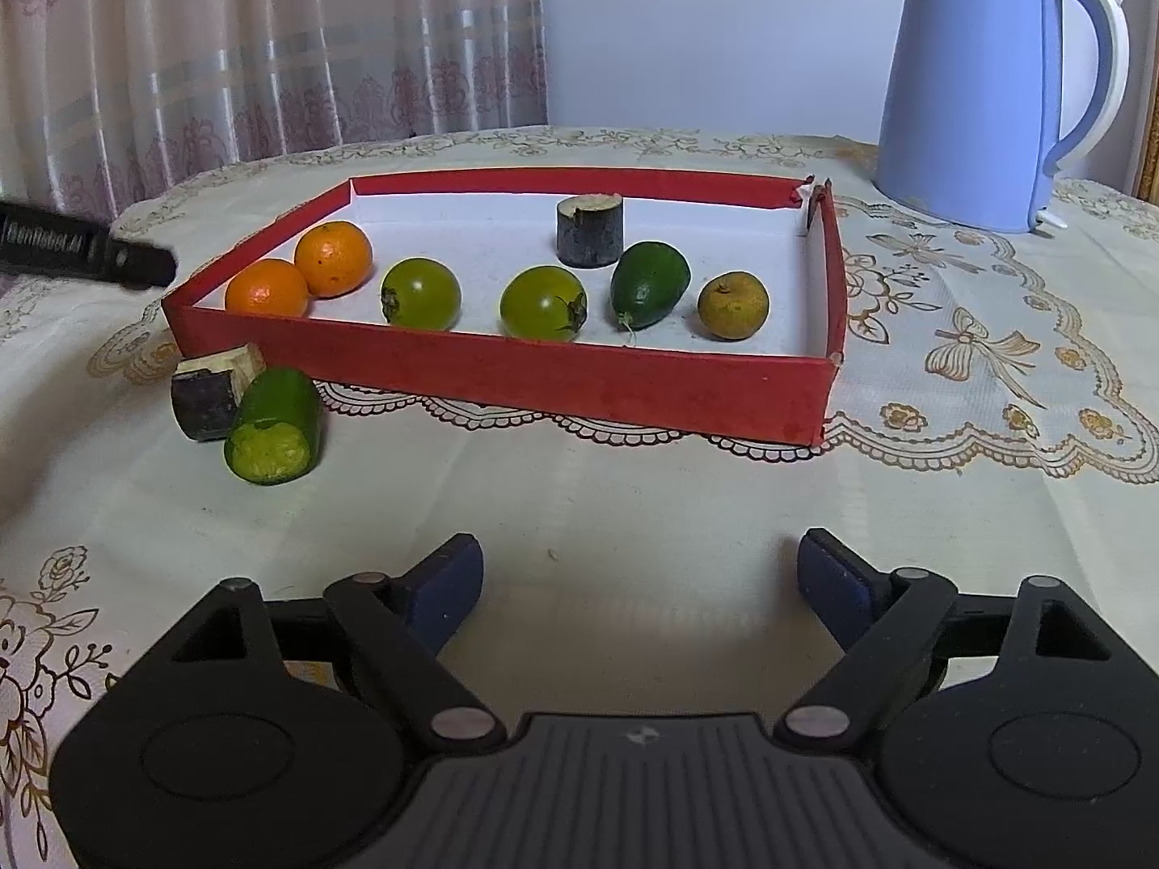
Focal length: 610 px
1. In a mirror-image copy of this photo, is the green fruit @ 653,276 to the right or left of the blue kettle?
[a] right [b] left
[a]
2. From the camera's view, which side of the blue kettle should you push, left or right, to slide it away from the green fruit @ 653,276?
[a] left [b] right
[a]
